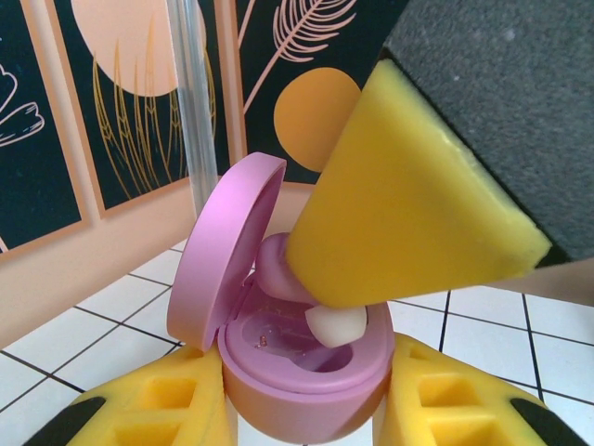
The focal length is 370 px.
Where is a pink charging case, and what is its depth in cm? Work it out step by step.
Location: (302, 390)
Edge pixels: (202, 212), (356, 428)
Span in the image = sqrt((356 - 202)^2 + (428 - 212)^2) = 265 px
Actual span: about 5.2 cm
Distance from the camera = focal length * actual span / span in the image = 370 * 5.2 / 265 = 7.3 cm
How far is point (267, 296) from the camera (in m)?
0.09
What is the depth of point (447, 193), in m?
0.05
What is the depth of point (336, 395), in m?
0.07
